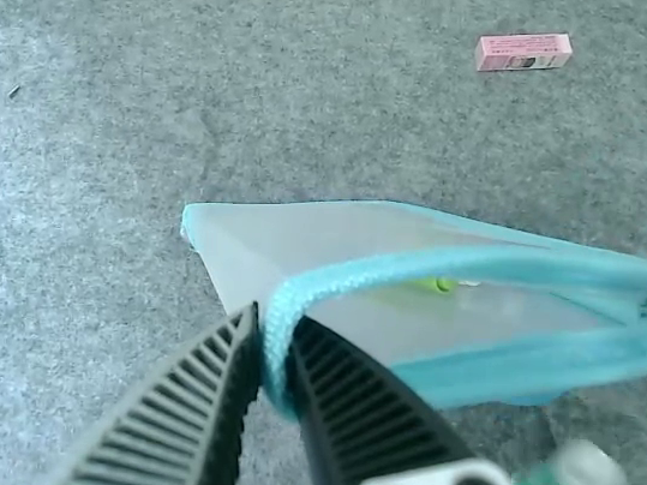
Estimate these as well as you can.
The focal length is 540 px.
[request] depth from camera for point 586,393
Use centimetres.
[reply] 28.9 cm
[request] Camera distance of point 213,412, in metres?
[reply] 0.093 m
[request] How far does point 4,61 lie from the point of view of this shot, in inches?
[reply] 13.5 in
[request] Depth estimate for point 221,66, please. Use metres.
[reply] 0.346 m
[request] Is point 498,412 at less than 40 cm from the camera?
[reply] Yes
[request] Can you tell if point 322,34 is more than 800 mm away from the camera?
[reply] No
